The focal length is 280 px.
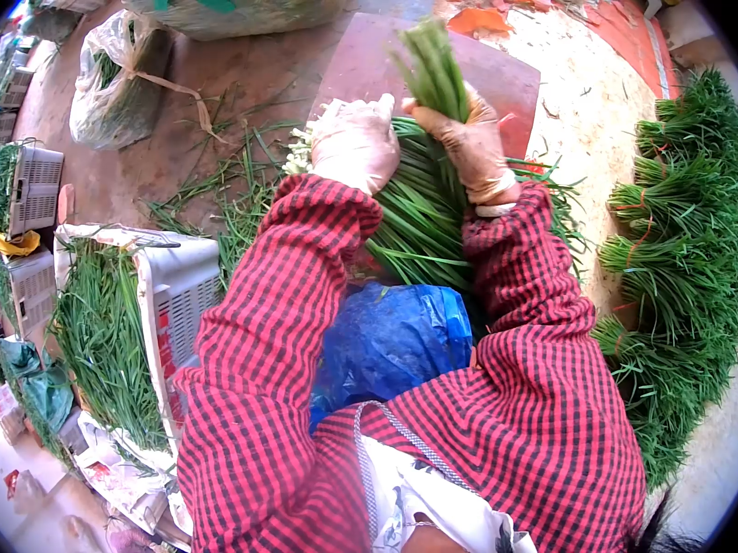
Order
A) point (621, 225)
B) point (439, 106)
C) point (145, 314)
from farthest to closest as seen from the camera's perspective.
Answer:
1. point (621, 225)
2. point (145, 314)
3. point (439, 106)

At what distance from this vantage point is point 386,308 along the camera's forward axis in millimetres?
300

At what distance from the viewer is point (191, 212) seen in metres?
0.726

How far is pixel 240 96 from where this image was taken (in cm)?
64.9

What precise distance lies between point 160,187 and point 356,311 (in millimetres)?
860

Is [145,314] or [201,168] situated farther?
[201,168]

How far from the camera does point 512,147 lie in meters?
0.351

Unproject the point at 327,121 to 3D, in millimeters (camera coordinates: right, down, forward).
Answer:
(-43, -168, 272)

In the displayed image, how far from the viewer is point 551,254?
25.4cm

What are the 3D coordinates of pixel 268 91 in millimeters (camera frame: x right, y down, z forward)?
(-276, -523, 637)

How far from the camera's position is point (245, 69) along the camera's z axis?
630 mm

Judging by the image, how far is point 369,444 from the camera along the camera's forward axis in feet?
0.800

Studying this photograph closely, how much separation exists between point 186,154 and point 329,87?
60.9cm

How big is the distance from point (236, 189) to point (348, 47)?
0.515 m

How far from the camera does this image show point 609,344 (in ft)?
1.966

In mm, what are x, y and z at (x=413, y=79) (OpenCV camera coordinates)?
(44, -186, 217)

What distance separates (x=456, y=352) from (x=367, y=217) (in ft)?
0.559

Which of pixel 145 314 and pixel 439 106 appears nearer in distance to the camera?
pixel 439 106

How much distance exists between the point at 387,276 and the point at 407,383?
157 millimetres

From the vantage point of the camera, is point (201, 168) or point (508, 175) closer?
point (508, 175)

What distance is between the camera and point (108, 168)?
0.673 m

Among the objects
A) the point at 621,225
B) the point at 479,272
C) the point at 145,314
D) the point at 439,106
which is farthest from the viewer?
the point at 621,225

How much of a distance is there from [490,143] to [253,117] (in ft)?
2.270
